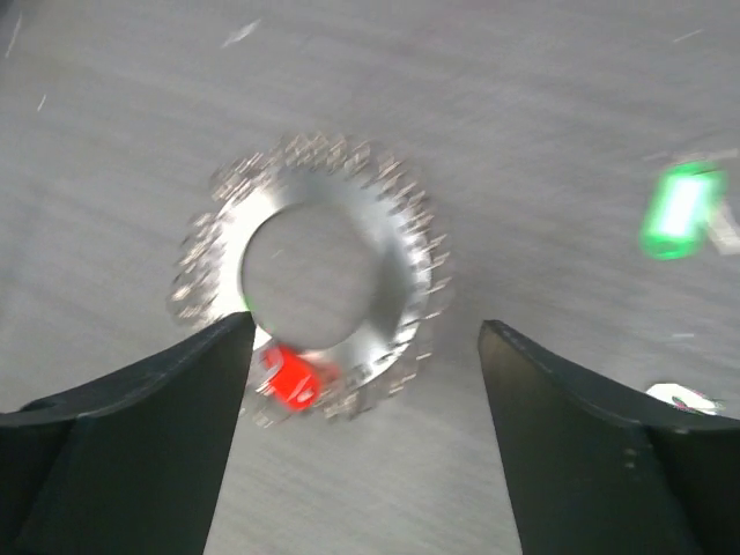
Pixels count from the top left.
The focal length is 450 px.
Looking at this picture, how long is the green key at column 692, row 187?

5.2cm

How wide is the red key at column 294, row 382 from the gripper's point of view?

2.5cm

Find the distance between the red key at column 294, row 382 and the camera.

24.0cm

Estimate how far from the lens the green key at column 692, row 187 is.

21.7cm

